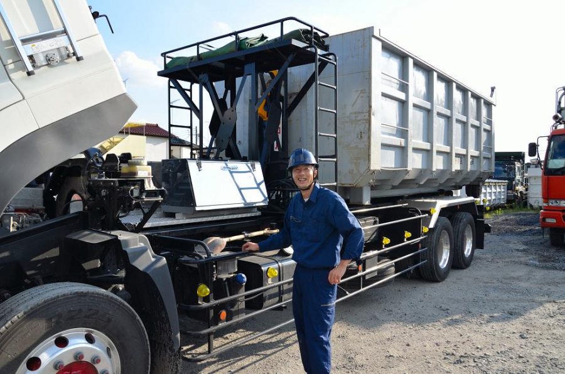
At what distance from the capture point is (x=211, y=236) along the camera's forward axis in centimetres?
391

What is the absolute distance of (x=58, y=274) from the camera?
2943 millimetres

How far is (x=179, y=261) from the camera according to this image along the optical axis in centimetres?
304

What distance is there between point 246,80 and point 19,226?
8.54 ft

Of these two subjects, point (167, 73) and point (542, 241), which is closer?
point (167, 73)

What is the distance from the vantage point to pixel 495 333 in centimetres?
448

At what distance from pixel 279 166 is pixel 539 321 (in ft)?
10.9

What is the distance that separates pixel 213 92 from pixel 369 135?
6.01 feet

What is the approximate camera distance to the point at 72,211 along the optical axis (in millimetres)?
3967

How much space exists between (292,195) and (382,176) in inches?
56.1

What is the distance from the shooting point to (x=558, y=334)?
445 cm

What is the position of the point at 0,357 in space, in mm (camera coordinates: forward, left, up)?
(1980, 1272, -771)

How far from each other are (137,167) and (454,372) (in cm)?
301

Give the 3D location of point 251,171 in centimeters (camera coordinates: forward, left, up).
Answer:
(415, 29, 15)

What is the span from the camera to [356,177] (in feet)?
16.8

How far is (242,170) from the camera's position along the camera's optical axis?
4055 millimetres

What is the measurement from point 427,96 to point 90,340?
570 centimetres

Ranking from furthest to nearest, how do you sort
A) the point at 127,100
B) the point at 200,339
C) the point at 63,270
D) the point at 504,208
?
the point at 504,208 > the point at 200,339 > the point at 63,270 > the point at 127,100

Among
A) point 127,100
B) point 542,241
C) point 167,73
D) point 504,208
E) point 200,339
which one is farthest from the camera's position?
point 504,208

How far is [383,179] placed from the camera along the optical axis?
5586mm

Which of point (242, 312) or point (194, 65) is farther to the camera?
point (194, 65)

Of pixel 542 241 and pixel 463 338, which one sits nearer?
pixel 463 338

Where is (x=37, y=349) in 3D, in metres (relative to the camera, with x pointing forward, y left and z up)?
(2.10, 1.17, -0.78)
